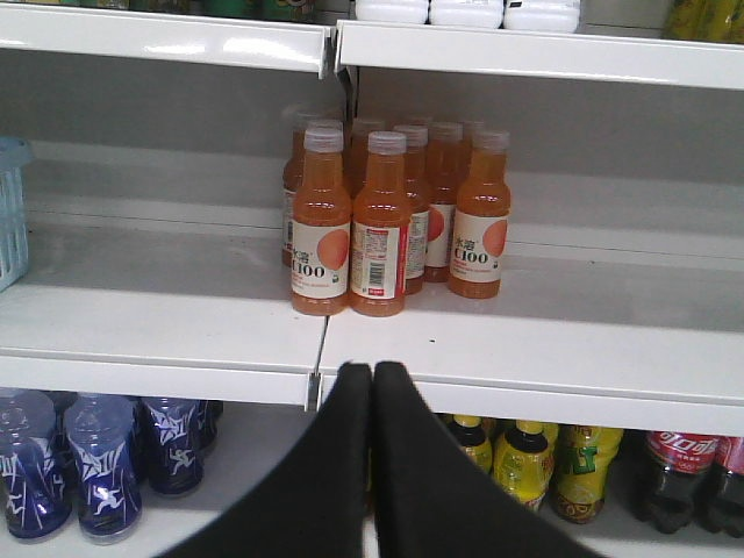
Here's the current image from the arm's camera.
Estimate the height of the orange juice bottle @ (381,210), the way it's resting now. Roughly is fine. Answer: 189 mm
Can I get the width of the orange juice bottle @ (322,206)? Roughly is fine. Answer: 58 mm
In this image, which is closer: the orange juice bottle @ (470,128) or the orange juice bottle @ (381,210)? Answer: The orange juice bottle @ (381,210)
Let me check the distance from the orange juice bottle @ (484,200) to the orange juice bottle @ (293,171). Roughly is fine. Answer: 232 mm
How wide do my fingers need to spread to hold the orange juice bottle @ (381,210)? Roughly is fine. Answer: 57 mm
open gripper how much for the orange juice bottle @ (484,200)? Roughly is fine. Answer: 55 mm
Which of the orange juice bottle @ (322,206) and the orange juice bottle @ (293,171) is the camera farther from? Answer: The orange juice bottle @ (293,171)
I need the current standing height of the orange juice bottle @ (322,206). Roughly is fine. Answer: 191 mm
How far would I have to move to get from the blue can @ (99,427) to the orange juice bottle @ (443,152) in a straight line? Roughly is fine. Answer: 498 mm
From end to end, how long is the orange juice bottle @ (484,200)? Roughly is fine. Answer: 196 mm
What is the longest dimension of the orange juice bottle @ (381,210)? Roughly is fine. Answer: 197 mm
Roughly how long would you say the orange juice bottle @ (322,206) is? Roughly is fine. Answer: 198 mm
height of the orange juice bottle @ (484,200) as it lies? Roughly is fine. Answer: 187 mm
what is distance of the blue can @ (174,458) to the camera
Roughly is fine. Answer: 745 mm
